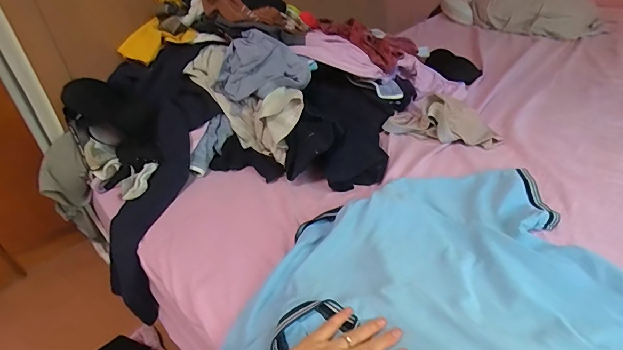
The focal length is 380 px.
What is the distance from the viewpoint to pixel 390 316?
470 millimetres

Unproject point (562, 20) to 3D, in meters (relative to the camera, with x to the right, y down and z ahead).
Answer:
(0.841, -0.518, 1.276)

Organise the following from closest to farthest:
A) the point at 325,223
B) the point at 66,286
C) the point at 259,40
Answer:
the point at 325,223, the point at 259,40, the point at 66,286

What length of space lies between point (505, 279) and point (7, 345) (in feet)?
5.430

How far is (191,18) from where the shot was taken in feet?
2.696

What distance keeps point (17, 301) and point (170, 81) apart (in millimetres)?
1098

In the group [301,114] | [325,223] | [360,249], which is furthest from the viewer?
[301,114]

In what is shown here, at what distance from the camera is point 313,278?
1.682 ft

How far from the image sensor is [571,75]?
1012 mm

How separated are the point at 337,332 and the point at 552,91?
0.848 metres

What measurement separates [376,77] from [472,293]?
534mm

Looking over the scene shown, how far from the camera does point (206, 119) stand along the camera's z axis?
2.508 ft

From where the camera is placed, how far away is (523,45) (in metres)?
1.223

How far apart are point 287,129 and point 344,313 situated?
14.29 inches

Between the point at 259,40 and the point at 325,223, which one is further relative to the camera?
the point at 259,40

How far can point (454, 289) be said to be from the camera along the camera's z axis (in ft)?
1.614

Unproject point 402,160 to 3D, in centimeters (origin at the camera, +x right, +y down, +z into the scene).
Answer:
(17.8, -2.9, 74.9)

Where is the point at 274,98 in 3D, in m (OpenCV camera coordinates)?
(-0.071, -0.146, 0.732)

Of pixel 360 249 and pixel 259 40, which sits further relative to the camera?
pixel 259 40

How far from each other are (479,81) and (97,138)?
0.931 metres

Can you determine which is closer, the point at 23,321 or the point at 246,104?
the point at 246,104

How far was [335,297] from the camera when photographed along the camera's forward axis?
48.7 cm

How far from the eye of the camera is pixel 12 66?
66.6 centimetres
